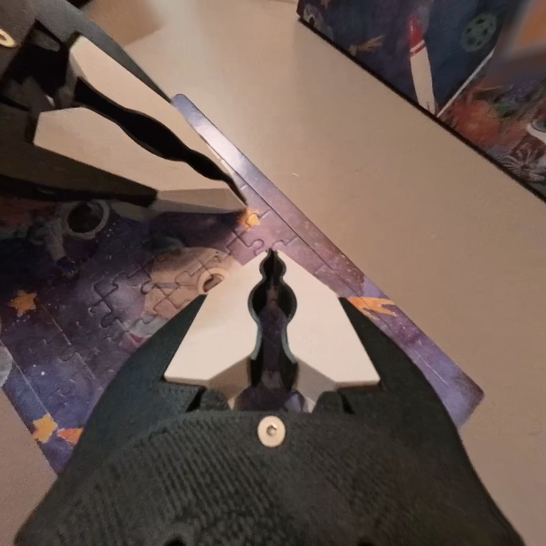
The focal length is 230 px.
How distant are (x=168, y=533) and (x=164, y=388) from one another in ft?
0.10

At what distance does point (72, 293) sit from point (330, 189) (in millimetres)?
196

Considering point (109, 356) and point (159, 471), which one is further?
point (109, 356)

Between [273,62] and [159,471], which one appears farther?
[273,62]

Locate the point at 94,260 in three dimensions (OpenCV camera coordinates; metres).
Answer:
(-0.125, -0.009, 0.161)

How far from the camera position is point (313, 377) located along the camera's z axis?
0.07 m

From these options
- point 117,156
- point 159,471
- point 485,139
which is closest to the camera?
point 159,471

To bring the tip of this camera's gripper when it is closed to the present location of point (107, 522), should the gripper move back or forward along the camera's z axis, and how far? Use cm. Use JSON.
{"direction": "back", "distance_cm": 11.4}

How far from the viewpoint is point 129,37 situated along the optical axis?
0.20 metres

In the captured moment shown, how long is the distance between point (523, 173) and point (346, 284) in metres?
0.15

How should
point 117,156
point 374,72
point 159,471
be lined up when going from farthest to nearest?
point 374,72 > point 117,156 > point 159,471

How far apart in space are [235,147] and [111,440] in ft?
0.61

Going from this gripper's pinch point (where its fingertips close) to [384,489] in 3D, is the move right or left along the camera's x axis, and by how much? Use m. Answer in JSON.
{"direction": "right", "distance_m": 0.020}

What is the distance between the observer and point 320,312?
87mm

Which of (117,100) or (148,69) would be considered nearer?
(117,100)

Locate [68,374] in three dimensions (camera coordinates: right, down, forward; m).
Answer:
(-0.130, 0.064, 0.146)

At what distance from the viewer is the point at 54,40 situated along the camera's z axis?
3.81 inches

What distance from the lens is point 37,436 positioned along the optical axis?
13.9 cm

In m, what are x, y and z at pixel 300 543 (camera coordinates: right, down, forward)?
(0.004, 0.043, 0.037)

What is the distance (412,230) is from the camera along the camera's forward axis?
0.541ft

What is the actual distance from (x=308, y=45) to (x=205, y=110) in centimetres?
10.9

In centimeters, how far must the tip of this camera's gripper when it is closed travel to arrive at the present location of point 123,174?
8.9

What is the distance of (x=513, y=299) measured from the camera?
15.5 centimetres

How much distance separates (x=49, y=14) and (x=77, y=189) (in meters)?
0.08

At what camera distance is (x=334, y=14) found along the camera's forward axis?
0.18 meters

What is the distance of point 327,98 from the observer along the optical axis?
18.8 cm

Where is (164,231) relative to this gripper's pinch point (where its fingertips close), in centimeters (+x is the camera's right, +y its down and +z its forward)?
(-7.8, -1.5, 1.2)
